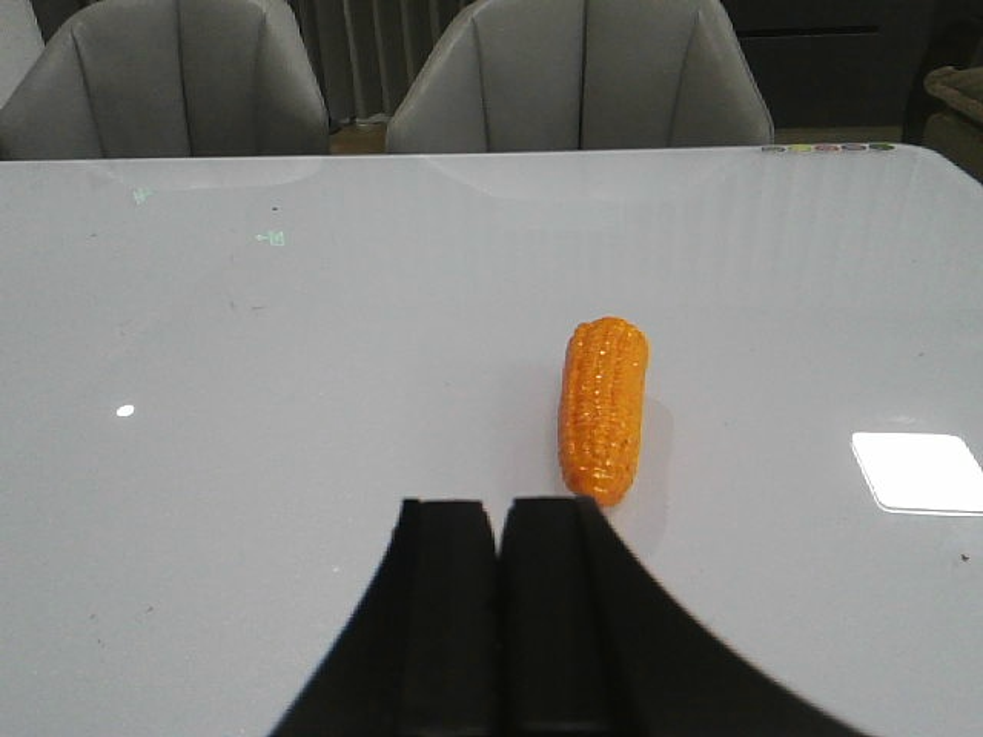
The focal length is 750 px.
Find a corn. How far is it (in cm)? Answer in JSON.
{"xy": [602, 395], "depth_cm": 37.2}
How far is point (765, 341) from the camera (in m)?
0.483
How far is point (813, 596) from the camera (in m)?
0.308
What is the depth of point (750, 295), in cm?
53.9
